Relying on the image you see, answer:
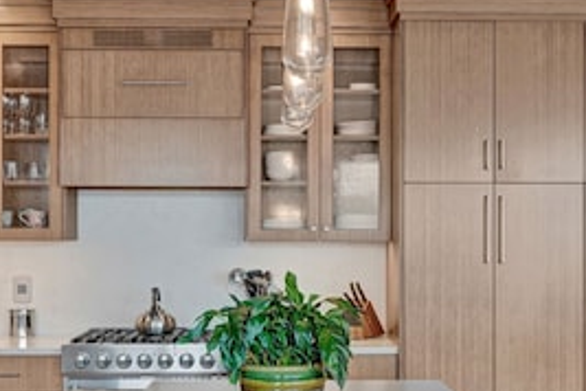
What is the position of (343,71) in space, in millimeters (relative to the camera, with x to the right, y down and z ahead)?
(241, -589, 4786)

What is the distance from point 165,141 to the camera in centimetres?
467

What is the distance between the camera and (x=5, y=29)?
475 cm

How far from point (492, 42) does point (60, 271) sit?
238 centimetres

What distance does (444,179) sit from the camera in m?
4.42

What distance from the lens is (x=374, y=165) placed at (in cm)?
476

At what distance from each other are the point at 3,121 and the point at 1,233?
53 cm

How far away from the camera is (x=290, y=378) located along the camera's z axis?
206 cm

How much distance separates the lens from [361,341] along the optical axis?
4561 millimetres

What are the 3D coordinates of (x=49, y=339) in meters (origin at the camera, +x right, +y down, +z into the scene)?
(-1.19, 0.70, 4.83)

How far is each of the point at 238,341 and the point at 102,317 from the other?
3101 mm

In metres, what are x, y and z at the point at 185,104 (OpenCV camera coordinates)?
(-0.50, -0.42, 4.67)

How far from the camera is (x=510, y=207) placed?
14.5 ft

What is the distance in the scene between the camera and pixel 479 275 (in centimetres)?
440

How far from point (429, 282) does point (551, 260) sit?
56cm

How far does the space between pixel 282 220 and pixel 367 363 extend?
82 centimetres

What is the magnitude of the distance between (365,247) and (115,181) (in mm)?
1280

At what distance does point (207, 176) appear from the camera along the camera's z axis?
4.68 meters
